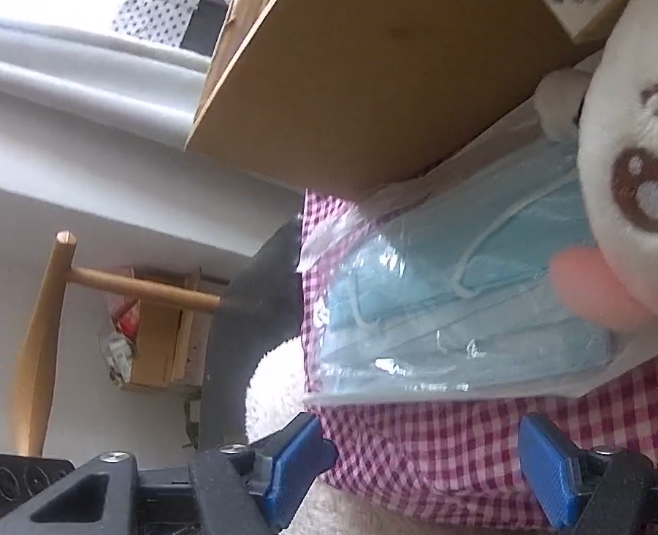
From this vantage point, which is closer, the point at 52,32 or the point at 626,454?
the point at 626,454

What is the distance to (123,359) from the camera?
50.22 inches

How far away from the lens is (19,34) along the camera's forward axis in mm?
1009

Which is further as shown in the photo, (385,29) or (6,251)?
(6,251)

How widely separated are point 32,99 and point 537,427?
121.0cm

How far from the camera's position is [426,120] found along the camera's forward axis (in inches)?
9.33

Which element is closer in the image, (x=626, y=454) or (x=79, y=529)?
(x=79, y=529)

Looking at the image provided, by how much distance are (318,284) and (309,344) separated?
1.40 inches

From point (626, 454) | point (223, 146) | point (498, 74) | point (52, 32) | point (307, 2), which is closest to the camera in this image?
point (626, 454)

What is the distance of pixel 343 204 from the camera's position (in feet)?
1.061

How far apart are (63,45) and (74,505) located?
1.238 m

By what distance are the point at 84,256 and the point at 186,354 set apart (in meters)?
0.367

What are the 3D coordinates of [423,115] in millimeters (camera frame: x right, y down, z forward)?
(40, -68, 233)

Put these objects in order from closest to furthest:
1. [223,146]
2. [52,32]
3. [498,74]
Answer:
[498,74] → [223,146] → [52,32]

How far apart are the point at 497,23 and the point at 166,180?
1088 millimetres

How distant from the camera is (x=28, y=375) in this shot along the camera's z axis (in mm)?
709

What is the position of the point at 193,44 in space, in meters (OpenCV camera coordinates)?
(-0.374, -0.584, 1.333)

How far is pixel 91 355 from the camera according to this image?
139.7 centimetres

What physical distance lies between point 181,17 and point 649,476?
1.489 meters

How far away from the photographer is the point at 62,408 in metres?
1.350

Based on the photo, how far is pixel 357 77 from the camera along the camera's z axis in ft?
0.696

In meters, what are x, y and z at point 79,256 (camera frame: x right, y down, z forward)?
(-0.641, -0.032, 1.295)

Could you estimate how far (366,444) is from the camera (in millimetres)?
255
